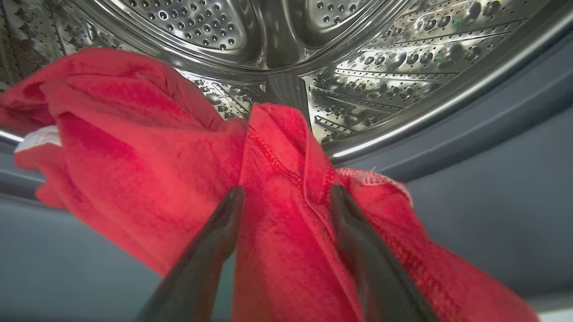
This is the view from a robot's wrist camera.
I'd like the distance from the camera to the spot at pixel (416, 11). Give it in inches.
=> 9.9 in.
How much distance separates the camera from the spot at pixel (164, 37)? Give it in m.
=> 0.314 m.
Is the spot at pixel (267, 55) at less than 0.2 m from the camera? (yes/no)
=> No.
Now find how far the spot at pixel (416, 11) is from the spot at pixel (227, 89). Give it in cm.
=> 26.5 cm.
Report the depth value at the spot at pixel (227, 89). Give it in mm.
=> 333 mm.
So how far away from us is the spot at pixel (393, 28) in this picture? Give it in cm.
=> 27.1 cm.
